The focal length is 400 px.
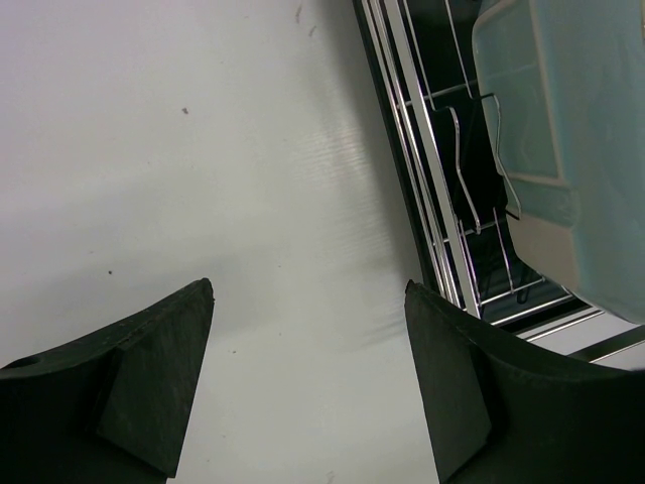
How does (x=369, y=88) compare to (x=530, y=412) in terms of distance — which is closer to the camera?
(x=530, y=412)

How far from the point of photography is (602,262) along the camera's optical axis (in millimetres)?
201

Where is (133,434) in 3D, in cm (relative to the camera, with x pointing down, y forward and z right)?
(4.4, 8.9, -4.4)

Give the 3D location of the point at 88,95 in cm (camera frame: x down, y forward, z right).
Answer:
(-11.5, 30.5, -18.6)

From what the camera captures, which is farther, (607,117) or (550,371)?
(607,117)

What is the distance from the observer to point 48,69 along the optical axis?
29.9cm

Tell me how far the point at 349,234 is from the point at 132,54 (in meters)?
0.226

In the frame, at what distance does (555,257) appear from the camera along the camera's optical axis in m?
0.231

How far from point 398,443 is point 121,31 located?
44.3cm

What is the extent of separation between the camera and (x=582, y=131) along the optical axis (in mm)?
186

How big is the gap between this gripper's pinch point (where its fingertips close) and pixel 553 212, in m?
0.155

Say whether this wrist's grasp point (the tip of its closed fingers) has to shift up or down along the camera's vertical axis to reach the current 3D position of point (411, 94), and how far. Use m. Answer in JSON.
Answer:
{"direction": "up", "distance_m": 0.100}

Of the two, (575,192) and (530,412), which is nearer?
(530,412)

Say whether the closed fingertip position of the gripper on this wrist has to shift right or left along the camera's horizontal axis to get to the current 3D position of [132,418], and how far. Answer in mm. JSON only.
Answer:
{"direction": "left", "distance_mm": 37}

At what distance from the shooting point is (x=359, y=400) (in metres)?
0.383

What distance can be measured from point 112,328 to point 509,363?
0.297 feet

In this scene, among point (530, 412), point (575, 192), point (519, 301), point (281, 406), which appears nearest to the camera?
point (530, 412)

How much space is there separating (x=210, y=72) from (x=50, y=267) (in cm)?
20.7

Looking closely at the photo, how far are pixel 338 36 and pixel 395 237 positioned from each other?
0.177 metres

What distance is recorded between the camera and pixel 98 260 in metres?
0.327

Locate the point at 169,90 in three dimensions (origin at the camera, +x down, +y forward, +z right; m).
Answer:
(-0.121, 0.313, -0.125)

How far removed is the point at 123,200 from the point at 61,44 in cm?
12.3

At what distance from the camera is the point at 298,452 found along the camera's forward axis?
38.4 cm

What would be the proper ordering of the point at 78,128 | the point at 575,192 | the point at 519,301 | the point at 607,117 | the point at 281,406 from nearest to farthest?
the point at 607,117, the point at 575,192, the point at 78,128, the point at 519,301, the point at 281,406

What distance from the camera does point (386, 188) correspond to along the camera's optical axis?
0.351 m

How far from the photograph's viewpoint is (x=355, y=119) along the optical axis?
33.7 centimetres

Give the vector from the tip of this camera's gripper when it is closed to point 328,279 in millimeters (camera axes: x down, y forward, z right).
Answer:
(15, 209, 8)
